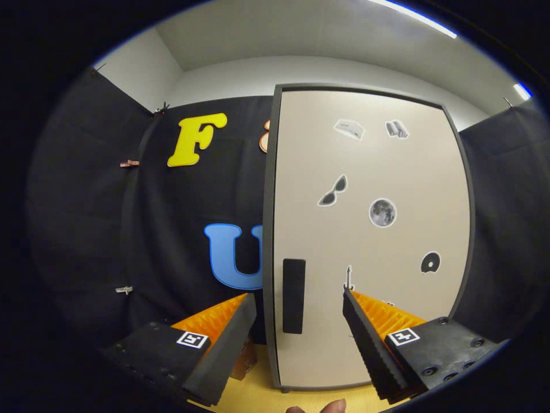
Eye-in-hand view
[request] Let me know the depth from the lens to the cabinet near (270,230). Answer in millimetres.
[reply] around 256 millimetres
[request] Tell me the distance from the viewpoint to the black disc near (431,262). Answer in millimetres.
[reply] around 205 millimetres
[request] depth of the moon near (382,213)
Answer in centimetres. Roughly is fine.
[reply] around 23 centimetres
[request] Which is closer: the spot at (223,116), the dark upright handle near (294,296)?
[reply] the dark upright handle near (294,296)
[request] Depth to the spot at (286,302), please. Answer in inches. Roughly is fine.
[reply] around 10 inches
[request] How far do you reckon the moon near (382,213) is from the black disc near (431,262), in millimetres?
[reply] around 130 millimetres
